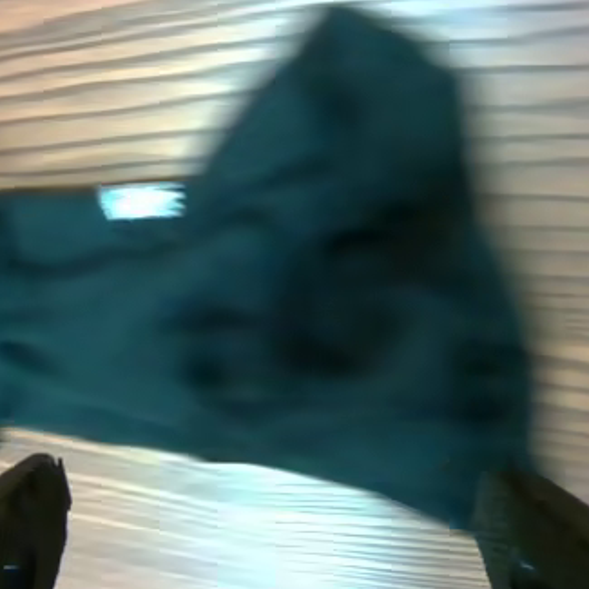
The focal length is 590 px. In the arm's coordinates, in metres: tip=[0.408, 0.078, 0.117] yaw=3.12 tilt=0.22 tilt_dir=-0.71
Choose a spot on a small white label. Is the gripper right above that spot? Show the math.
Small white label: pixel (140, 200)
Going straight down, the gripper lands at: (329, 274)
Gap right in the picture: about -0.071 m
Gap up in the picture: about 0.023 m
Picture right, in the arm's axes = (cos(yaw), sin(yaw)) = (cos(3.12), sin(3.12)) = (-1.000, 0.022)
Picture up, in the arm's axes = (-sin(yaw), cos(yaw)) = (-0.022, -1.000)
Move = gap right * picture right + gap up * picture up = -0.071 * (-1.000, 0.022) + 0.023 * (-0.022, -1.000) = (0.070, -0.025) m
New position = tip + move = (0.408, 0.078) + (0.070, -0.025) = (0.478, 0.053) m
Length of the move = sqrt(0.070^2 + (-0.025)^2) = 0.074 m
Lined up (within 0.02 m)? 0.074 >= 0.02, so no
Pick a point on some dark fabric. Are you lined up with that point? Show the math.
Dark fabric: pixel (278, 330)
Going straight down, the gripper lands at: (329, 274)
Gap right in the picture: about -0.018 m
Gap up in the picture: about -0.022 m
Picture right, in the arm's axes = (cos(yaw), sin(yaw)) = (cos(3.12), sin(3.12)) = (-1.000, 0.022)
Picture up, in the arm's axes = (-sin(yaw), cos(yaw)) = (-0.022, -1.000)
Move = gap right * picture right + gap up * picture up = -0.018 * (-1.000, 0.022) + (-0.022) * (-0.022, -1.000) = (0.018, 0.022) m
New position = tip + move = (0.408, 0.078) + (0.018, 0.022) = (0.426, 0.100) m
Length of the move = sqrt(0.018^2 + 0.022^2) = 0.028 m
Lined up (within 0.02 m)? 0.028 >= 0.02, so no
